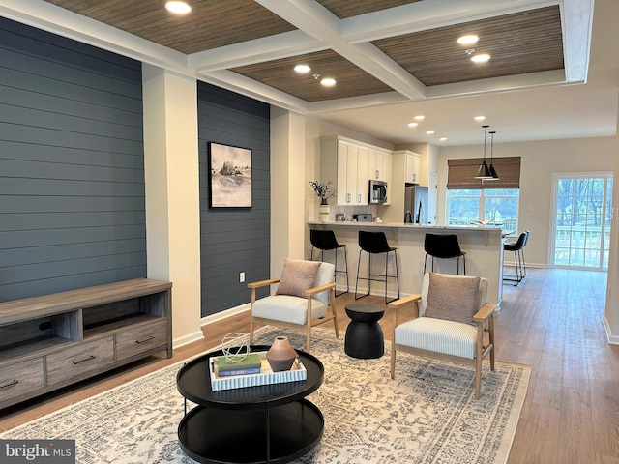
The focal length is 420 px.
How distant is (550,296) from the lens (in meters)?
6.09

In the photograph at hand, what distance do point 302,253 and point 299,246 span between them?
11 cm

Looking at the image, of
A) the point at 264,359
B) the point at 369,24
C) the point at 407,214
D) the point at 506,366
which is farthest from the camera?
the point at 407,214

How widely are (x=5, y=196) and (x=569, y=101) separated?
5.99 meters

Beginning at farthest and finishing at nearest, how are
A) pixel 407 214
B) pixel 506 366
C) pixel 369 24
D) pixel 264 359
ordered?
pixel 407 214 → pixel 506 366 → pixel 369 24 → pixel 264 359

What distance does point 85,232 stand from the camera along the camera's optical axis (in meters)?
3.40

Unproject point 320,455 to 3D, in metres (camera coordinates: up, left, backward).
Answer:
(-1.18, -0.06, -2.22)

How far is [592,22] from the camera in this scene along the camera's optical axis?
2.86m

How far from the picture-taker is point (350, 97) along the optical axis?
5117mm

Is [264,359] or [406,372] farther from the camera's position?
[406,372]

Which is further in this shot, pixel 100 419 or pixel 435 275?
pixel 435 275

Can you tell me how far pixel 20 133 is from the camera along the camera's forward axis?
296cm

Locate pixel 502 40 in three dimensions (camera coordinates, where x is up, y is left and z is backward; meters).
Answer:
(1.48, -1.49, -3.25)

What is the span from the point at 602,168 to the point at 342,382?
7.74 meters

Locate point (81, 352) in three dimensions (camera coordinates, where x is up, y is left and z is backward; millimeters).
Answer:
(-844, 1597, -2945)

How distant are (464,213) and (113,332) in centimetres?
838

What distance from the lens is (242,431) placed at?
2.24 metres

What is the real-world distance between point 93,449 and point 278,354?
1131 mm

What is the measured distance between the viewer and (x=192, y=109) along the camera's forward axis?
3.97 meters

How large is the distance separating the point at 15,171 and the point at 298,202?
3354 millimetres

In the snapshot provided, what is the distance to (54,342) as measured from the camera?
291cm

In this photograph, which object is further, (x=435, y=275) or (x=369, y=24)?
(x=435, y=275)

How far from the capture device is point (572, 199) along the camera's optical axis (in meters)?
8.53
